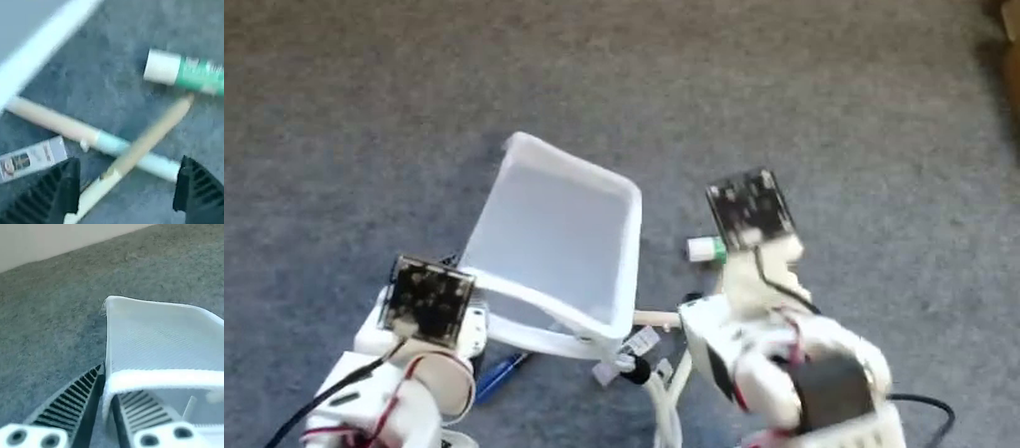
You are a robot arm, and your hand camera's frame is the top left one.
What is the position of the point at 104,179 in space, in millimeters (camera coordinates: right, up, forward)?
(-5, -42, 216)

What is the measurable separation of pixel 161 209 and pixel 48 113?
0.321 ft

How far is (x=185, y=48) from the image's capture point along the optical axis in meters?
0.249

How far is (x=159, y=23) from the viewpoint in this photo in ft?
0.825

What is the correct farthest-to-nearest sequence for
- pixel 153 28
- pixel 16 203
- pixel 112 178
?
pixel 153 28 → pixel 112 178 → pixel 16 203

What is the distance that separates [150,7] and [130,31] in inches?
0.95

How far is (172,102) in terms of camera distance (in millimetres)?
242

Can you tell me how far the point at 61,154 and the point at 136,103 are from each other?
2.44 inches

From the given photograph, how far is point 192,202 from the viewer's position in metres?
0.102

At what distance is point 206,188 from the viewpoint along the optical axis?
10.8cm

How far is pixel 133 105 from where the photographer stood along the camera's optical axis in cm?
24.0

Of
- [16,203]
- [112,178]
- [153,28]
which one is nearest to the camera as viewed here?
[16,203]

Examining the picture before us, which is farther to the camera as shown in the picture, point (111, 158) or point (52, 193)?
point (111, 158)

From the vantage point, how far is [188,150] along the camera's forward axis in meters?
0.238

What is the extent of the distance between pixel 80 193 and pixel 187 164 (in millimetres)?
118

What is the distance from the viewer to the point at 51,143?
0.728ft

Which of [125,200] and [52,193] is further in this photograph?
[125,200]

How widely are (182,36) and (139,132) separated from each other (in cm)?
7.7

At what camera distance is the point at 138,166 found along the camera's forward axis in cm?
23.1

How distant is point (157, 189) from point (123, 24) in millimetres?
119

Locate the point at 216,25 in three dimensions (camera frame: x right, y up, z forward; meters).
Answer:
(0.077, 0.063, 0.253)

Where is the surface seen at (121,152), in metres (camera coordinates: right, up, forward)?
(0.006, -0.027, 0.230)

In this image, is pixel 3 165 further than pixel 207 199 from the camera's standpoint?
Yes
